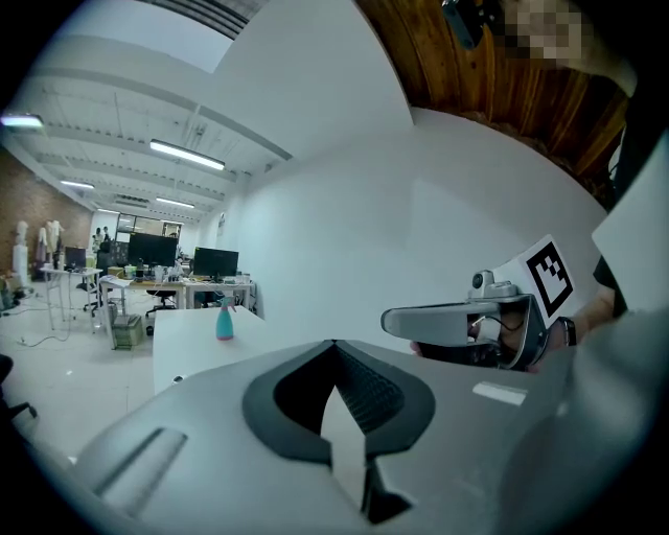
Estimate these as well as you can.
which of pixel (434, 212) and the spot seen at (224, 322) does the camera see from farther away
pixel (434, 212)
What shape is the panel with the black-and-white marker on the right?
Roughly square, seen at a tilt
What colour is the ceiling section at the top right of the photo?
It is a warm brown with darker streaks.
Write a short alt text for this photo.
A fisheye view from a gripper in a bright white office, with desks and monitors in the background and a person holding another gripper device on the right.
